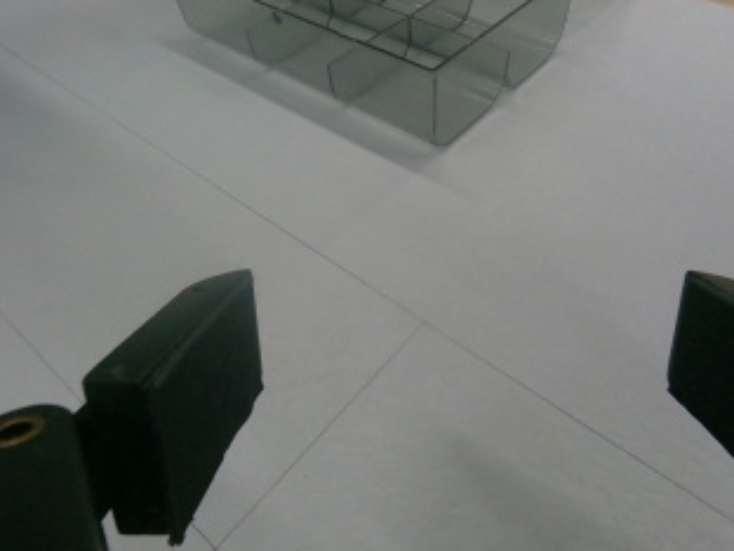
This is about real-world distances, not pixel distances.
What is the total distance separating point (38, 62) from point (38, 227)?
0.14 m

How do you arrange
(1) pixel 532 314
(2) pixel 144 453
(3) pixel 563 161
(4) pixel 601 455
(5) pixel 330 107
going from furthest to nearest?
1. (5) pixel 330 107
2. (3) pixel 563 161
3. (1) pixel 532 314
4. (4) pixel 601 455
5. (2) pixel 144 453

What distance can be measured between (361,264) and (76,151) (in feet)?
0.51

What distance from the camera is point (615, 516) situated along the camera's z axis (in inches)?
5.36

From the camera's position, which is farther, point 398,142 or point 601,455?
point 398,142

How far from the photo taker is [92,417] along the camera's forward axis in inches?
2.65

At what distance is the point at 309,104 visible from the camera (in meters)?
0.26

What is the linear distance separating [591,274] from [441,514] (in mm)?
103

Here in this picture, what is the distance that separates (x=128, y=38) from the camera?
1.044 feet

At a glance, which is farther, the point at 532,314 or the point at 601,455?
the point at 532,314

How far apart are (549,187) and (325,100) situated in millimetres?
123

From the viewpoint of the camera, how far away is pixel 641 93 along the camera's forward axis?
251mm

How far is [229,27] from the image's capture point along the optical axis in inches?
10.94

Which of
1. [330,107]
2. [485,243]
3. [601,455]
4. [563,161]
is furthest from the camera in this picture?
[330,107]

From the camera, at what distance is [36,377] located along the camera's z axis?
0.18m

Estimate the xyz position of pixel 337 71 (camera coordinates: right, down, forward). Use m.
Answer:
(-0.013, -0.096, 0.244)

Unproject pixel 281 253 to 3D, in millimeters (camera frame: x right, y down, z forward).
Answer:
(-33, -9, 206)

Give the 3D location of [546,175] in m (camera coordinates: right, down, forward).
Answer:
(0.080, -0.044, 0.220)

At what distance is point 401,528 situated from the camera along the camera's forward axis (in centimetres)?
14.1

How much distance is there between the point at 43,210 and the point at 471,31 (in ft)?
0.79

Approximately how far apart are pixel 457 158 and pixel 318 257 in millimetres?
81

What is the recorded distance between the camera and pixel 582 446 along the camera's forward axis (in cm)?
14.9

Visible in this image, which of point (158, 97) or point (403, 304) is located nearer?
point (403, 304)
